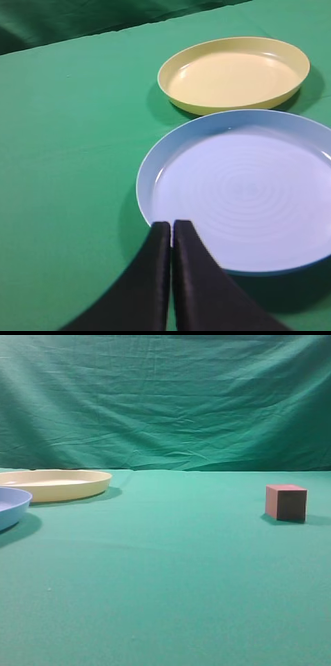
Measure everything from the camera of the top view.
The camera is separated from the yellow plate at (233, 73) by 19.7 inches.
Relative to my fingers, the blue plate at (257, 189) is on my right.
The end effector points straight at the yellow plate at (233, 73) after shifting 3.7 inches to the right and 0.2 inches up.
